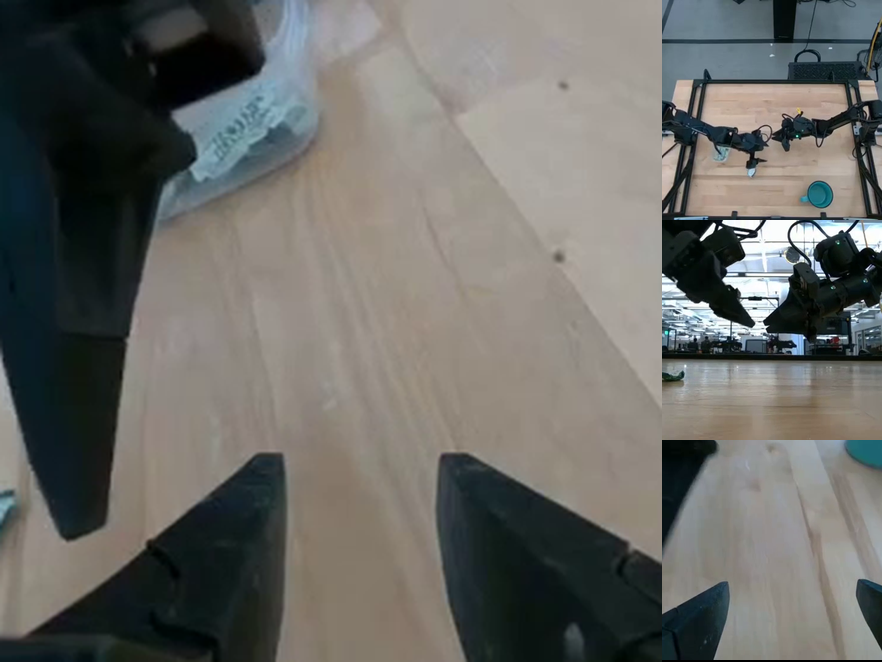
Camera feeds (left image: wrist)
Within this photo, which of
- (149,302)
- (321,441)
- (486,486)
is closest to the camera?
(486,486)

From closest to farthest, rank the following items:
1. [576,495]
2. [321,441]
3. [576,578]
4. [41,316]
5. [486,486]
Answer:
[576,578], [486,486], [41,316], [576,495], [321,441]

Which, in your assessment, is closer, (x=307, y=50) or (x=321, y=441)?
(x=321, y=441)

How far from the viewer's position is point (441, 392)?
0.703ft

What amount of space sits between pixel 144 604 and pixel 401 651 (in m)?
0.123

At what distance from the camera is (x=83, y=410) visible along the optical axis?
0.132m

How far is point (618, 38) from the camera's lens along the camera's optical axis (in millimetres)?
285

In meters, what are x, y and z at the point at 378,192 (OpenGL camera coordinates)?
(0.017, 0.051, -0.287)

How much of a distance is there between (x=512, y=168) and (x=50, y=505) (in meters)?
0.191

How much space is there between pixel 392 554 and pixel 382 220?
0.421 ft

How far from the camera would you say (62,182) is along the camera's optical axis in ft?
0.422

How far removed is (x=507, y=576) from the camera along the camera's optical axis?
3.16 inches

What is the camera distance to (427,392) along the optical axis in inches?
8.52

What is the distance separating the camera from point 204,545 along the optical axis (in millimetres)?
74

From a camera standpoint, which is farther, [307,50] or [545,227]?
[307,50]

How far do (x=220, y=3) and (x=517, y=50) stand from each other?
0.696ft

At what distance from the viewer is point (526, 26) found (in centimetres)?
31.8

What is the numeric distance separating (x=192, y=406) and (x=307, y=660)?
100 mm

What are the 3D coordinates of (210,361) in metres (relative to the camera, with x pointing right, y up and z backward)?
(-0.042, -0.011, -0.264)

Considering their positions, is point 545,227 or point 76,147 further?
point 545,227

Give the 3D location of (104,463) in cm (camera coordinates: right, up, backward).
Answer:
(-4.1, -2.4, -13.6)

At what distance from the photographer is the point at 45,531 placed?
24.3 centimetres

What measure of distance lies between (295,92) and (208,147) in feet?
0.140
